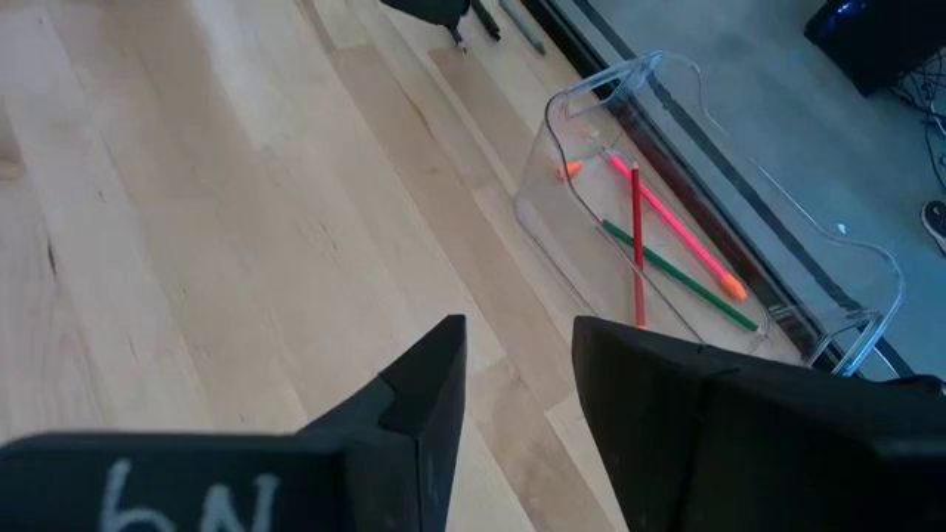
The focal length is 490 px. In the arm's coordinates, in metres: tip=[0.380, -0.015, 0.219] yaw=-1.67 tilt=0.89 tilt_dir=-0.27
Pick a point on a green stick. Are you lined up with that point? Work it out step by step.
Green stick: at (680, 278)
Going straight down, the gripper lands at: (416, 466)
Error right in the image ≈ 0.220 m
Error up in the image ≈ 0.159 m
Image right, in the arm's axes = (cos(yaw), sin(yaw)) = (cos(-1.67), sin(-1.67)) = (-0.099, -0.995)
Image up, in the arm's axes = (-sin(yaw), cos(yaw)) = (0.995, -0.099)
Move = error right × image right + error up × image up = 0.220 × (-0.099, -0.995) + 0.159 × (0.995, -0.099) = (0.136, -0.235) m
Goal = tip + move = (0.380, -0.015) + (0.136, -0.235) = (0.516, -0.250) m
Length of the move = √(0.136² + (-0.235)²) = 0.272 m
Lined up (within 0.02 m)? 0.272 ≥ 0.02, so no
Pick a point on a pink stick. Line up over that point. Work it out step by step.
Pink stick: at (673, 223)
Going straight down, the gripper lands at: (416, 466)
Error right in the image ≈ 0.222 m
Error up in the image ≈ 0.213 m
Image right, in the arm's axes = (cos(yaw), sin(yaw)) = (cos(-1.67), sin(-1.67)) = (-0.099, -0.995)
Image up, in the arm's axes = (-sin(yaw), cos(yaw)) = (0.995, -0.099)
Move = error right × image right + error up × image up = 0.222 × (-0.099, -0.995) + 0.213 × (0.995, -0.099) = (0.190, -0.242) m
Goal = tip + move = (0.380, -0.015) + (0.190, -0.242) = (0.570, -0.257) m
Length of the move = √(0.190² + (-0.242)²) = 0.308 m
Lined up before the move (within 0.02 m)? 0.308 ≥ 0.02, so no
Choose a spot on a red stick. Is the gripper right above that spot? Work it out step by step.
Red stick: at (637, 243)
Going straight down, the gripper lands at: (416, 466)
Error right in the image ≈ 0.180 m
Error up in the image ≈ 0.186 m
Image right, in the arm's axes = (cos(yaw), sin(yaw)) = (cos(-1.67), sin(-1.67)) = (-0.099, -0.995)
Image up, in the arm's axes = (-sin(yaw), cos(yaw)) = (0.995, -0.099)
Move = error right × image right + error up × image up = 0.180 × (-0.099, -0.995) + 0.186 × (0.995, -0.099) = (0.167, -0.198) m
Goal = tip + move = (0.380, -0.015) + (0.167, -0.198) = (0.547, -0.213) m
Length of the move = √(0.167² + (-0.198)²) = 0.259 m
Lined up (within 0.02 m)? 0.259 ≥ 0.02, so no
